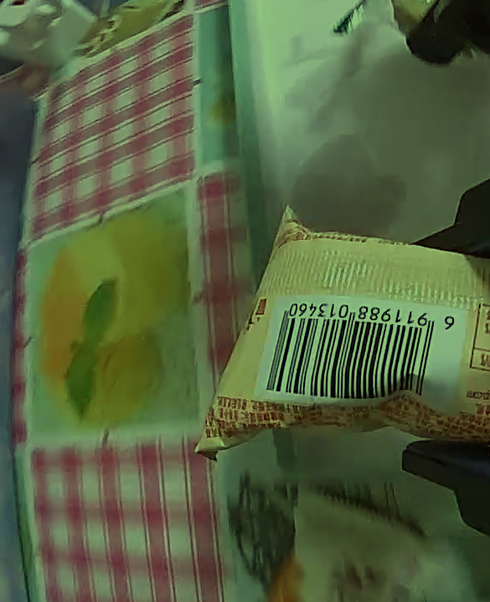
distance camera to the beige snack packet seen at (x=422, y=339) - 9.0cm
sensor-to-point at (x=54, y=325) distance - 27.9cm
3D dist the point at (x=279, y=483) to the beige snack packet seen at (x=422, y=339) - 13.3cm
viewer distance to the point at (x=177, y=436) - 22.8cm
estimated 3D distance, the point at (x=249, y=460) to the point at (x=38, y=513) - 14.0cm
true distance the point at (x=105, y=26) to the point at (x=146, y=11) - 3.7cm
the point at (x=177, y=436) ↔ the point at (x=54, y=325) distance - 10.5cm
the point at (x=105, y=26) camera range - 32.6cm
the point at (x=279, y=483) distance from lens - 20.3cm
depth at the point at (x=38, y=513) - 25.9cm
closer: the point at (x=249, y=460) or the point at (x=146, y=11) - the point at (x=249, y=460)
